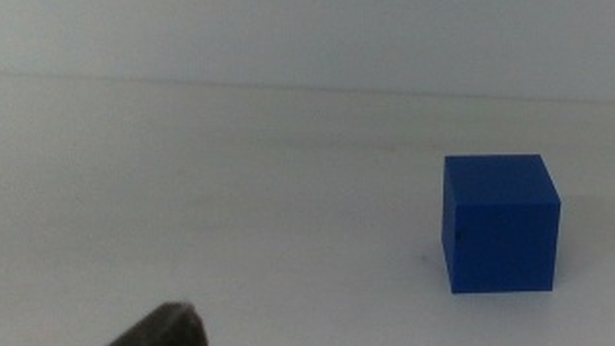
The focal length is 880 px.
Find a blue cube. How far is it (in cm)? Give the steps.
Position in the image: (502, 204)
Edge pixels: (500, 155), (500, 290)
Size in pixels = 290 - 155 = 135 px
Real size ≈ 6.8 cm
Distance = focal length * real size / size in pixels = 880 * 6.8 / 135 = 44.3 cm
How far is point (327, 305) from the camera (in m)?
0.421
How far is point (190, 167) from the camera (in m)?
0.550
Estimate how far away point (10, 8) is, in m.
0.662
